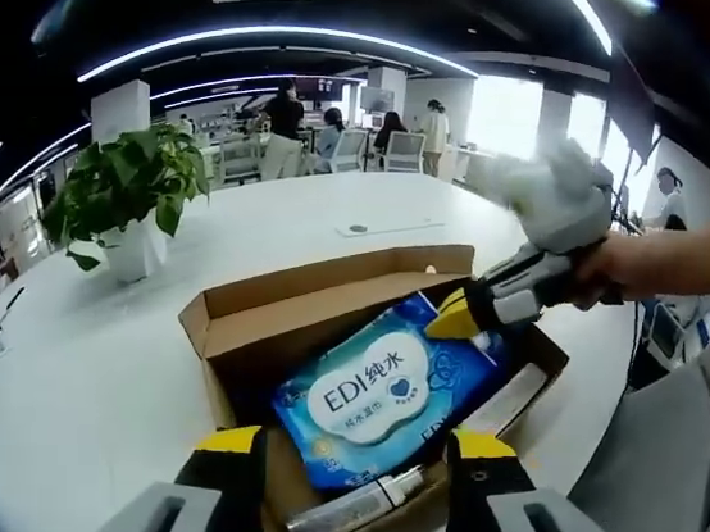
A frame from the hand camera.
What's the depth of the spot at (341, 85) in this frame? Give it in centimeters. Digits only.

279.2

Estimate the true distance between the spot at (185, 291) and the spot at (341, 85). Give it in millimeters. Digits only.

3318

